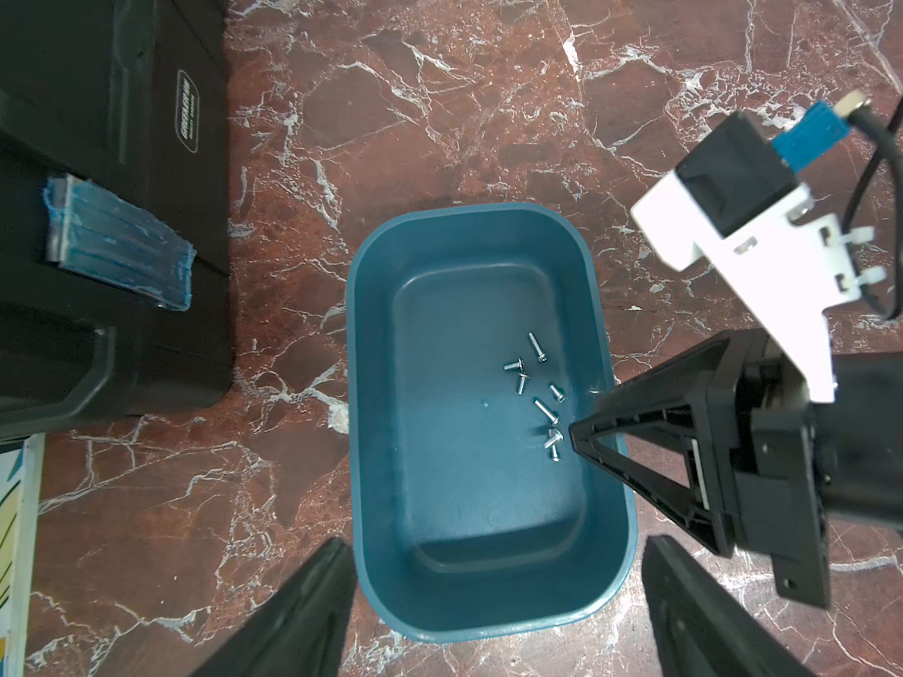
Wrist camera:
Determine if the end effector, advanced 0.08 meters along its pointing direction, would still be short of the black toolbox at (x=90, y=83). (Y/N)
Y.
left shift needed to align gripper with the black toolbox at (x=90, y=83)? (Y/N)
Y.
